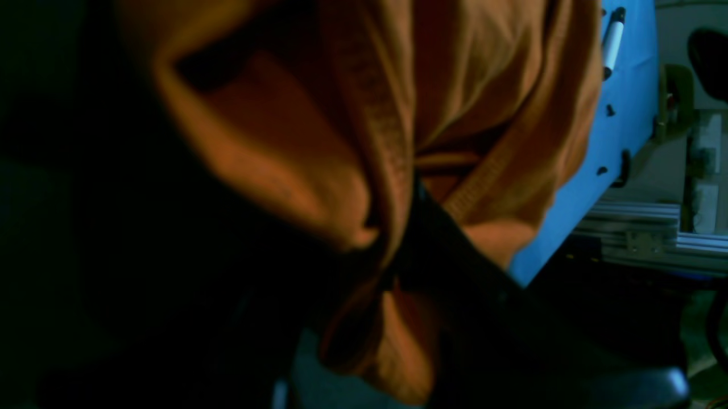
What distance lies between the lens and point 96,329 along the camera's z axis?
64 mm

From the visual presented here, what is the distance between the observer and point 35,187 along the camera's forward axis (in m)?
0.056

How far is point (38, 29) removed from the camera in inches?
2.13

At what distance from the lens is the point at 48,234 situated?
0.058 m

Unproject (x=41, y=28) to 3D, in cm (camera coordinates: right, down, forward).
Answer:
(-6.0, -3.3, 5.4)

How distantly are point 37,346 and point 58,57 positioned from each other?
5.5 cm

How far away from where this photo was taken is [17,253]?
55 mm

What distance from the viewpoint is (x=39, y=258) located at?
0.057m

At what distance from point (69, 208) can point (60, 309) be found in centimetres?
2.0

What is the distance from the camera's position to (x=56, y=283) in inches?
2.34

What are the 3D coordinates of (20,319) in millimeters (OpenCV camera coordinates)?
(-65, 21, 56)

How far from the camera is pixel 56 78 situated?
0.056 metres

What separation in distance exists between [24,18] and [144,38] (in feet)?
0.061

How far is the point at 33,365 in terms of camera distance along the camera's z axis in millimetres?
58

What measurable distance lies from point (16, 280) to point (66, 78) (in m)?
0.039

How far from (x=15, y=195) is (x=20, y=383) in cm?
3.6

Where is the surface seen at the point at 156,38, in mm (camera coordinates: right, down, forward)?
(-41, -32, 59)
